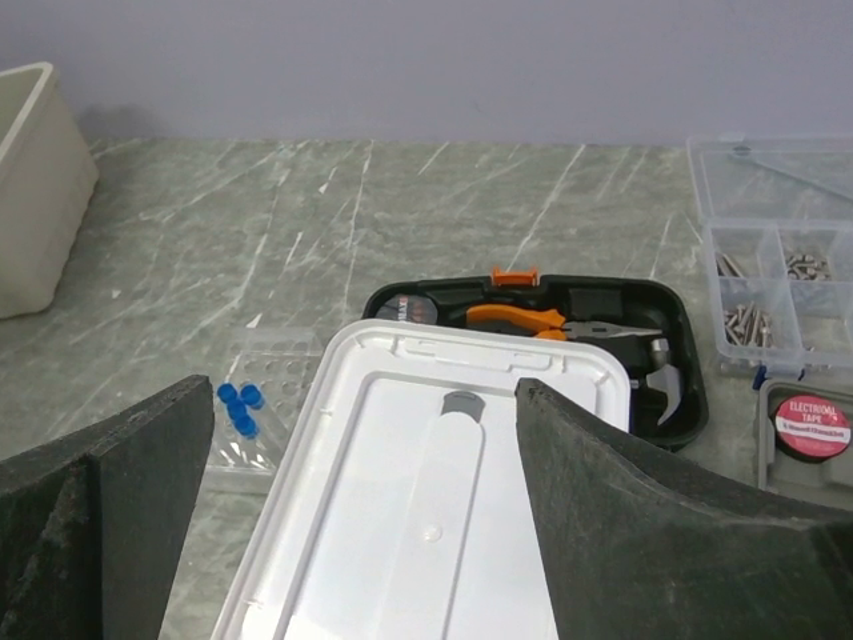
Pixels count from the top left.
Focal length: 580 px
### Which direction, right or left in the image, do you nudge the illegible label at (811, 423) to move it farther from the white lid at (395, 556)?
Right

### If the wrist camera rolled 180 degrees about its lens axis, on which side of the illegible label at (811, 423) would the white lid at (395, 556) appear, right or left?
Right

